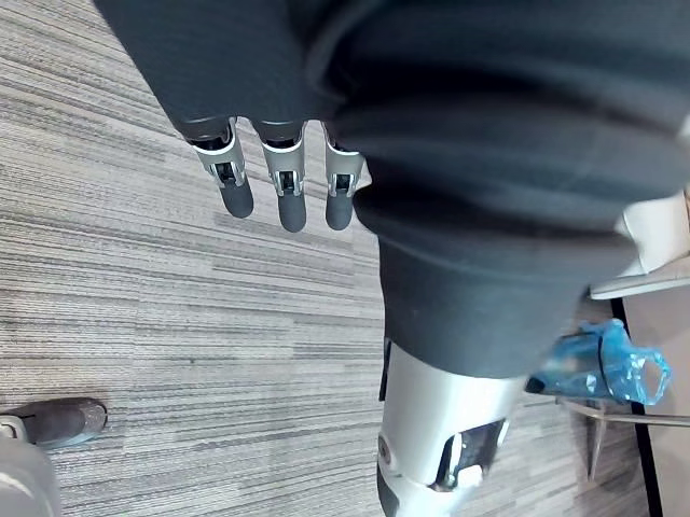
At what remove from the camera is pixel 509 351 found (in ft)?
0.24

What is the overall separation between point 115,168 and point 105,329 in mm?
259

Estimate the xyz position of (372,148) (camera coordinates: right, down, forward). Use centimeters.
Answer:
(0.4, -2.4, 6.3)

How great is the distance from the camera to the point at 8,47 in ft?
1.56

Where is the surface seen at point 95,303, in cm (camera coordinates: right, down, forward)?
(-39.4, 5.2, 50.1)

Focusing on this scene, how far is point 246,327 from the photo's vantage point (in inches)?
24.23

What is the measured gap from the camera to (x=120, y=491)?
49.1cm

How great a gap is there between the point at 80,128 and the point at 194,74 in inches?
24.56

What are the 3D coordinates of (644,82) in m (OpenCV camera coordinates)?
(0.042, -0.027, 0.046)

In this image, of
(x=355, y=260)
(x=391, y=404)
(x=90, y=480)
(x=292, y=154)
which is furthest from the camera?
(x=355, y=260)

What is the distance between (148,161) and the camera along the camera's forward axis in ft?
1.85

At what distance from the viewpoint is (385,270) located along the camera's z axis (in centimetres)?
8.1

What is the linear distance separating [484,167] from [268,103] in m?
0.05

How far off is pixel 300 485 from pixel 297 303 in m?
0.35

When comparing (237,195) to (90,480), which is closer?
(237,195)

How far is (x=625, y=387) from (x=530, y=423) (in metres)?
0.31

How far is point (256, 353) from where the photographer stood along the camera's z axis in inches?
24.35

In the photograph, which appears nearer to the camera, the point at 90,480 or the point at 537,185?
the point at 537,185

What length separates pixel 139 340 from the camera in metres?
0.53

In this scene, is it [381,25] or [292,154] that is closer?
[381,25]

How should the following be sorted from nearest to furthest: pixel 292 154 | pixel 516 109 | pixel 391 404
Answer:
pixel 516 109 < pixel 391 404 < pixel 292 154

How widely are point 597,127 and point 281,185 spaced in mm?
141

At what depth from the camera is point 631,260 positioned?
0.219 feet
